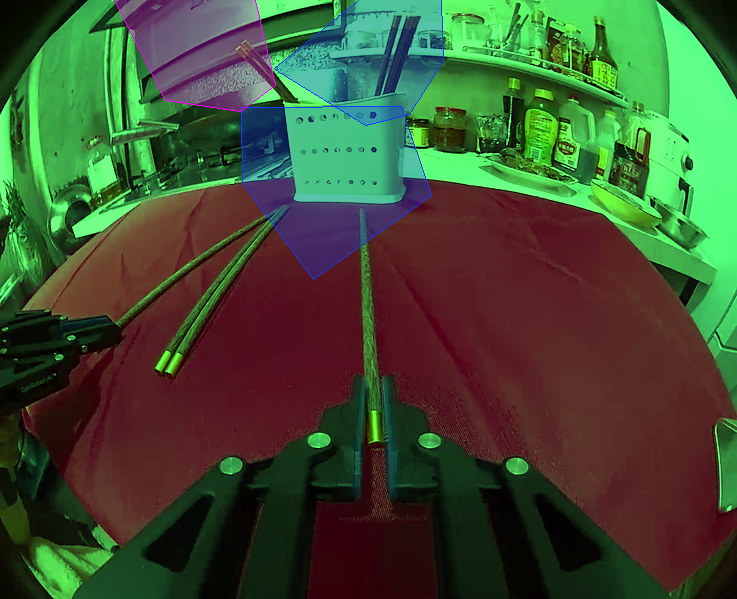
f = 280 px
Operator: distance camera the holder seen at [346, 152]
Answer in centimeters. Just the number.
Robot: 28.7
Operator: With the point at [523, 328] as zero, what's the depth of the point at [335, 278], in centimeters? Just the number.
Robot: 4.3
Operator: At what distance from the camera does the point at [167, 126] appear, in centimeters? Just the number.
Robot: 42.0
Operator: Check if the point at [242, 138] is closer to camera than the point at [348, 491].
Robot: no
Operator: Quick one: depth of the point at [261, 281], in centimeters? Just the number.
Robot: 20.5
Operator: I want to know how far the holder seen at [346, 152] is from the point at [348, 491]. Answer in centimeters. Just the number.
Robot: 32.2
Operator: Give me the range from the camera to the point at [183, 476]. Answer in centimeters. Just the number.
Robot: 9.5
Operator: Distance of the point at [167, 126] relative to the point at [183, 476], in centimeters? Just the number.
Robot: 72.1
